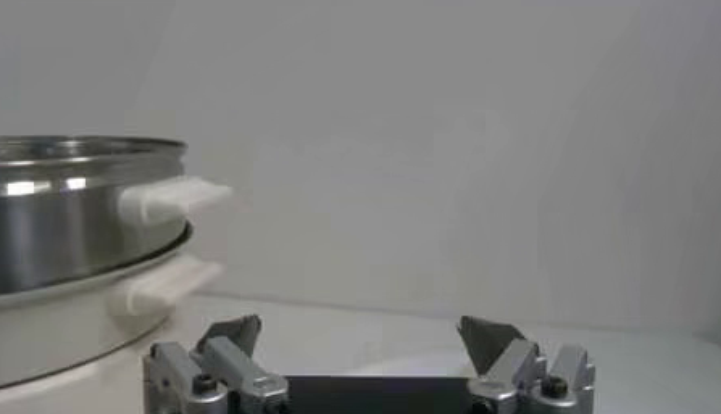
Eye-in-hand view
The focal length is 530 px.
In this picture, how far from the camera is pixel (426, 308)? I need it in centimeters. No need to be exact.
65 centimeters.
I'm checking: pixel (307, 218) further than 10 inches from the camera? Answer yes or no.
Yes.
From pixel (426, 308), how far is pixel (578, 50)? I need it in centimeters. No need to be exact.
34 centimeters.
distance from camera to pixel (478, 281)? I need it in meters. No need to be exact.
0.63 meters.
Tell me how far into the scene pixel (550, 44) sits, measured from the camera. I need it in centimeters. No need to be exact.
57 centimeters.
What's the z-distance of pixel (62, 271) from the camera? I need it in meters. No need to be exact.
0.30 meters.
